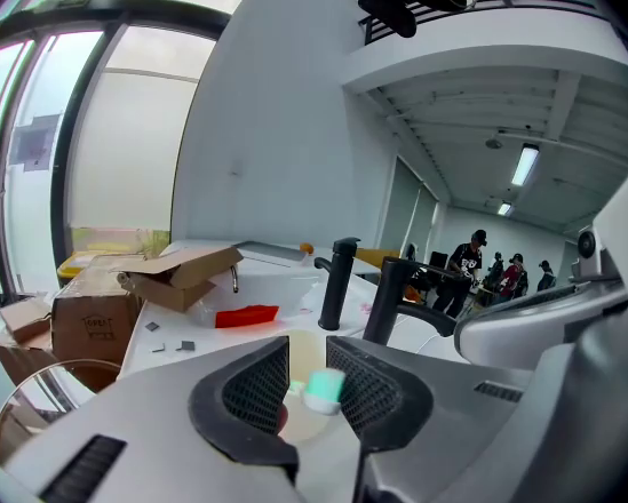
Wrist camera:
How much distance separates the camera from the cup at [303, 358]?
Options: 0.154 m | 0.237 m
0.154 m
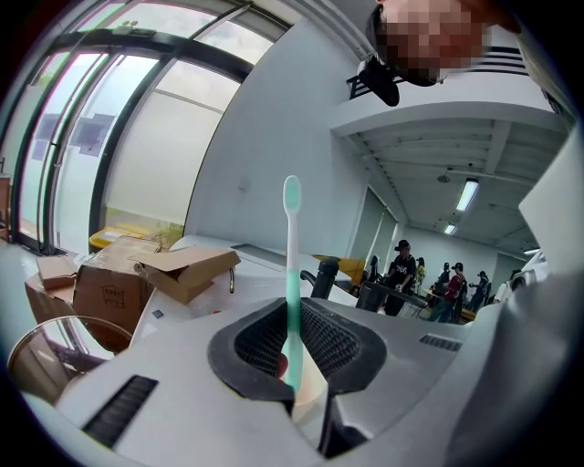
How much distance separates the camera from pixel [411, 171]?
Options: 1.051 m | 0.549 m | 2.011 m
2.011 m
